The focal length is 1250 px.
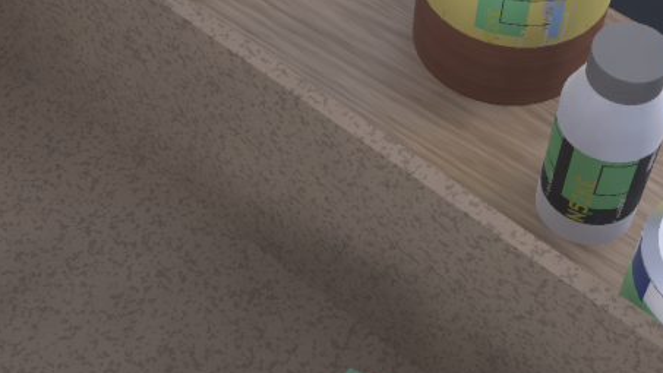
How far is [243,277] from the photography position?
51.2 cm

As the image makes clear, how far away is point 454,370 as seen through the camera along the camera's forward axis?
46.8cm

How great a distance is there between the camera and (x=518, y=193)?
0.542 metres

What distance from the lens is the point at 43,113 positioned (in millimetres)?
561

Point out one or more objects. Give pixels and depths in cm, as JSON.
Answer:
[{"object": "bottle", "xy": [606, 135], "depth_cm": 47.1}]

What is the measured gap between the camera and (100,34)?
19.47 inches

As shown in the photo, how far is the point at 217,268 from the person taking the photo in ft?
1.689

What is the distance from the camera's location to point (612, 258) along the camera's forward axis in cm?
52.4

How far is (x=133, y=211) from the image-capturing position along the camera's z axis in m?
0.531
